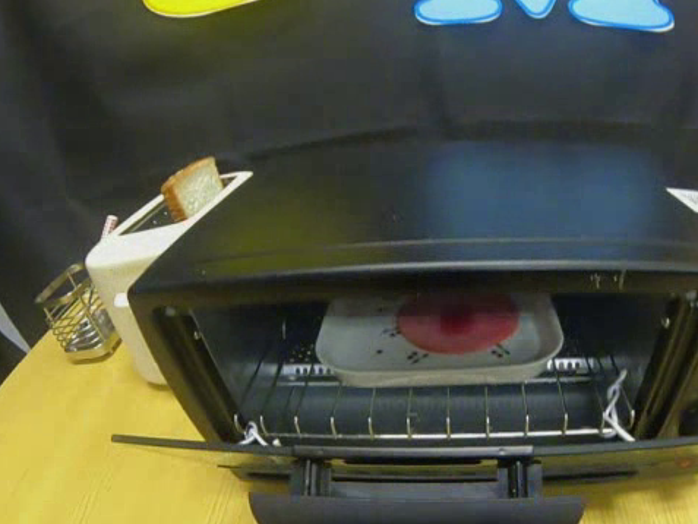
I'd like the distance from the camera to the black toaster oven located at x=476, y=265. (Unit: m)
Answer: 0.169
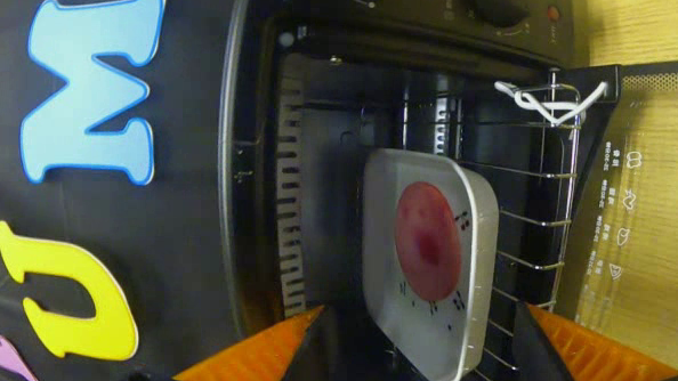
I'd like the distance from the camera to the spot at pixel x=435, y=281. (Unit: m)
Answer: 0.191
